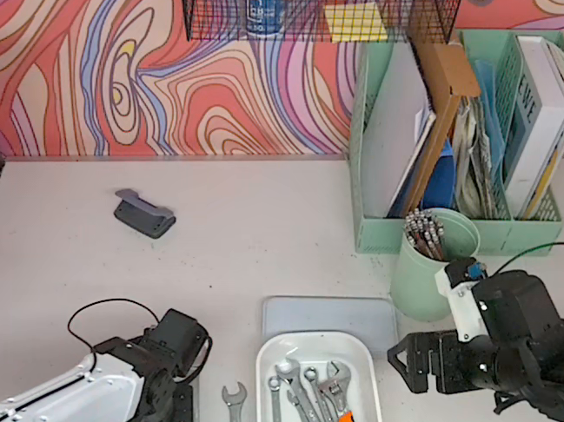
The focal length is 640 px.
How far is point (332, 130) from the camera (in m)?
1.23
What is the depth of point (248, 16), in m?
0.85
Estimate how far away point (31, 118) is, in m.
1.19
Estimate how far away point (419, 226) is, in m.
0.90
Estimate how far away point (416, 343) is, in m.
0.71
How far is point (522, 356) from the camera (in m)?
0.59
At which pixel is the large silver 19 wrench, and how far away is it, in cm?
(289, 372), 93.6 cm
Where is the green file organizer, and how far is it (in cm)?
(487, 123), 94.5 cm
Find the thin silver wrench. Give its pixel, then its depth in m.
(274, 381), 0.930 m
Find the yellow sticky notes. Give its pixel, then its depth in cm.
(362, 20), 92.7 cm
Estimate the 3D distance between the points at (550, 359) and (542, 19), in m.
0.66
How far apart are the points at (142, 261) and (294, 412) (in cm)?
36.8
